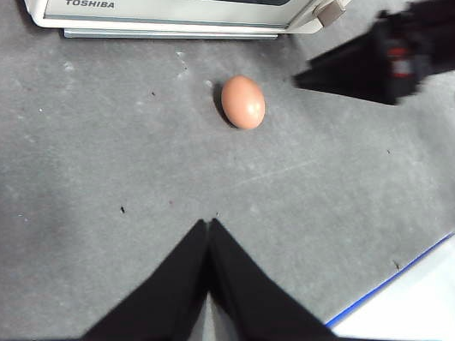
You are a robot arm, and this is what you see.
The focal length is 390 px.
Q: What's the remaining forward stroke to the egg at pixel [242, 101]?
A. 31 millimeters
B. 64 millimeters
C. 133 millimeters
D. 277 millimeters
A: D.
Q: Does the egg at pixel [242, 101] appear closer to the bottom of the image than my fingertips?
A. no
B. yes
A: A.
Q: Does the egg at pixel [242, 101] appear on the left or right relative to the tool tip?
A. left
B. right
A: B.
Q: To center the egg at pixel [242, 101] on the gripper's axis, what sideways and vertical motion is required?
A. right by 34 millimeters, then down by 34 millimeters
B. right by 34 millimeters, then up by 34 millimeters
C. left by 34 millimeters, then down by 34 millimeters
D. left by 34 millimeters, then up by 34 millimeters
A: A.
